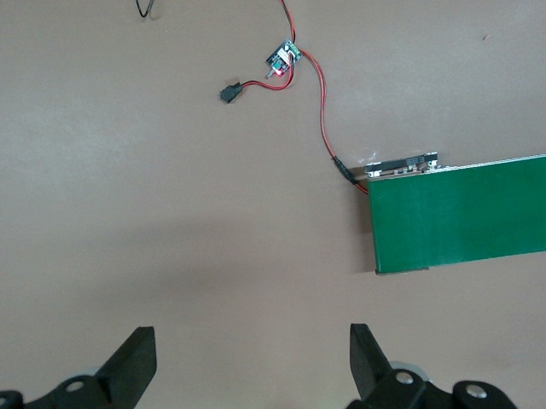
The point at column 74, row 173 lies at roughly 58cm from the camera.
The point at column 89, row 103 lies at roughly 56cm from the camera.
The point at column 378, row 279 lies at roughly 60cm from the camera.
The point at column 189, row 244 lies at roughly 60cm from the camera.
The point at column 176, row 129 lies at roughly 56cm from the camera.
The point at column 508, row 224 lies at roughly 50cm from the camera.
